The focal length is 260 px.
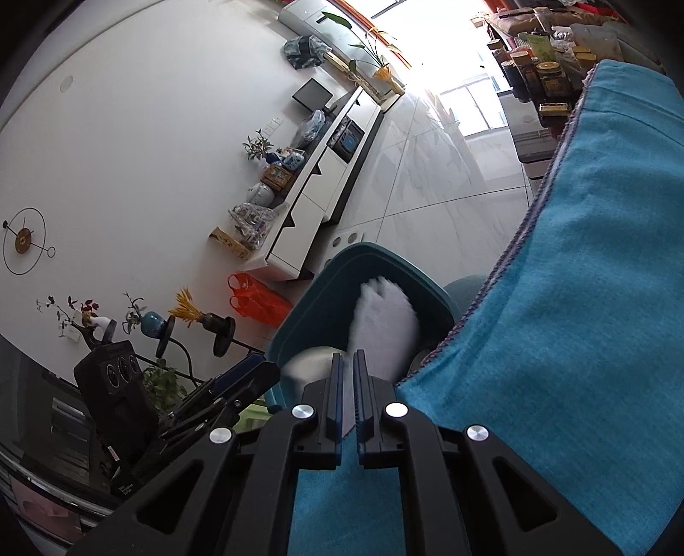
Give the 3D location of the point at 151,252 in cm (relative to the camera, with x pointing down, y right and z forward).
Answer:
(-27.4, -119.0, 128.5)

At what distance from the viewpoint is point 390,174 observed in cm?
166.1

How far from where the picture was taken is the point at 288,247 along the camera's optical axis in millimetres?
1561

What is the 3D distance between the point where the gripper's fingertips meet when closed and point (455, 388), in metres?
0.055

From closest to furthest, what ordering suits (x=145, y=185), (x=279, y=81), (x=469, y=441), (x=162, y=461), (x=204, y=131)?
(x=469, y=441), (x=162, y=461), (x=145, y=185), (x=204, y=131), (x=279, y=81)

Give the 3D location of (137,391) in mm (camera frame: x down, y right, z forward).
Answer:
(78, -171, 157)

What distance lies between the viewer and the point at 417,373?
11.6 cm

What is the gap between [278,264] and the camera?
1517 millimetres

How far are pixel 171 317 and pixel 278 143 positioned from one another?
1590 mm

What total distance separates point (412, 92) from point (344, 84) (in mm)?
770

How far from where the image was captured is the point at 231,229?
163.3cm

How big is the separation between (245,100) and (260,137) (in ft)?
1.421

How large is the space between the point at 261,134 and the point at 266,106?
0.351 m

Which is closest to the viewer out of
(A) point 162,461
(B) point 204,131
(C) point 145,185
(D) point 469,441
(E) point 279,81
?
(D) point 469,441

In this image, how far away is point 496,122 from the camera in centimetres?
118.4

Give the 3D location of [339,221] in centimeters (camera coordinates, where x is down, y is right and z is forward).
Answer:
(-53.1, -3.9, 181.0)

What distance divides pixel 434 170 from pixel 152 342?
6.423ft

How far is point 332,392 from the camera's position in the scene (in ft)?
0.302

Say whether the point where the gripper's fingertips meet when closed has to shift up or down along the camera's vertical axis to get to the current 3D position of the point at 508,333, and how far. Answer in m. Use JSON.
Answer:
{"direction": "up", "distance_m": 0.021}

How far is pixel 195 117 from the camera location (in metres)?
1.374

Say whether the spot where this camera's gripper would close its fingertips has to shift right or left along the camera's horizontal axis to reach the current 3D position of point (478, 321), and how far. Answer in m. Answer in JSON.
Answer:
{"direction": "right", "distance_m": 0.057}

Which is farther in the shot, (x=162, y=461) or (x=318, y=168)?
(x=318, y=168)

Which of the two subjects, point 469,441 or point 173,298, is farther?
point 173,298

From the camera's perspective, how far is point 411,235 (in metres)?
1.267

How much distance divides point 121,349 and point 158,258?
1522 millimetres

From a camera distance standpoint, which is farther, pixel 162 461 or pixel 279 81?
pixel 279 81

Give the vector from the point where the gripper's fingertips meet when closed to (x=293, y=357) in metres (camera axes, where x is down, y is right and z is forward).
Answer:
(0.040, -0.066, 0.192)
